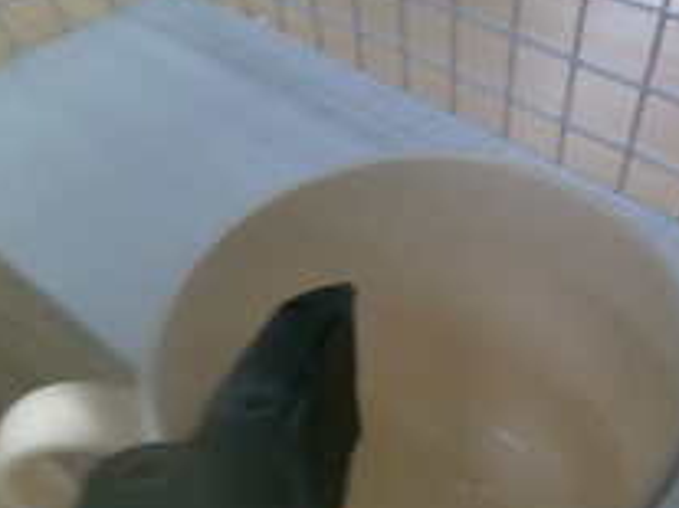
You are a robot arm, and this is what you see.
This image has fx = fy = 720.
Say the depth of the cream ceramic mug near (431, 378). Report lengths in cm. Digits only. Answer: 18
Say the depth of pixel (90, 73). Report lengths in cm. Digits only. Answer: 34
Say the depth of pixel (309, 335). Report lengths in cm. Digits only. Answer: 9
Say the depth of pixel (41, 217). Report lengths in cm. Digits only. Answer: 28
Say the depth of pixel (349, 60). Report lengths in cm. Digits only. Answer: 35
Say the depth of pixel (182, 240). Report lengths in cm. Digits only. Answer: 26
